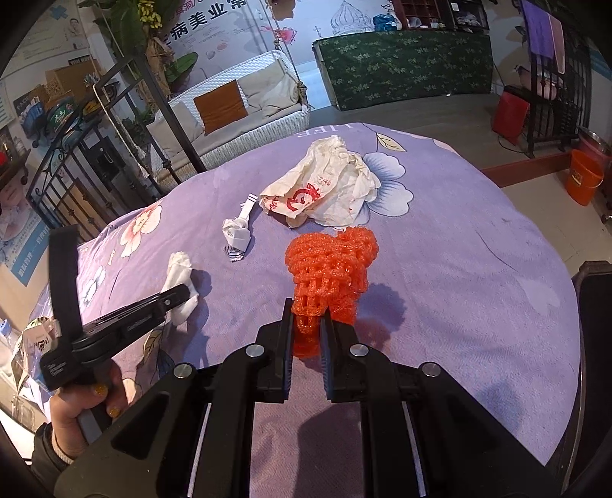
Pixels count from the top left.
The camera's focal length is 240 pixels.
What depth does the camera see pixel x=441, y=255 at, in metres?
Depth: 0.186 metres.
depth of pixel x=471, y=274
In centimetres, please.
About 16.0 centimetres from the camera.
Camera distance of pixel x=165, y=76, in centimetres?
The depth is 141.9 centimetres.
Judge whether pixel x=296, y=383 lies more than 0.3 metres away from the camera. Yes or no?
No.
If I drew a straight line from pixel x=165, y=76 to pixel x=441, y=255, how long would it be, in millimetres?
Just about 2465 millimetres.
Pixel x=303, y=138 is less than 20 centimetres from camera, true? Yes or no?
No.
